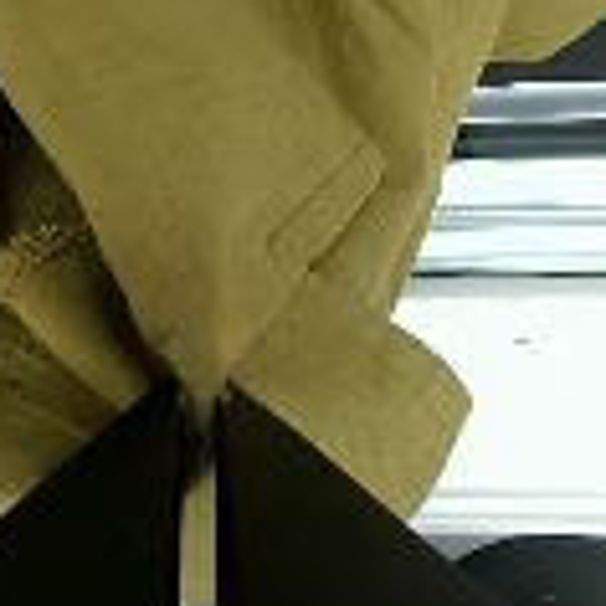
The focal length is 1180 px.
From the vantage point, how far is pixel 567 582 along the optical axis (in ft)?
1.228

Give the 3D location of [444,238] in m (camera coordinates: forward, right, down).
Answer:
(0.370, 0.043, -0.020)

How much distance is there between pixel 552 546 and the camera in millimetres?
390

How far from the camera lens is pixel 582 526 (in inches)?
15.66

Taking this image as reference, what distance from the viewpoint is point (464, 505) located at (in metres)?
0.403

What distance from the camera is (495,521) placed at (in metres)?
0.402

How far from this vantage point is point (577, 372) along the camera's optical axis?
0.383m

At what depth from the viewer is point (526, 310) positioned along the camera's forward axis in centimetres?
37.7

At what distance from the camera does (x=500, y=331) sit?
0.380 m

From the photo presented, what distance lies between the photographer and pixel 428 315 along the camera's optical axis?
1.244 ft
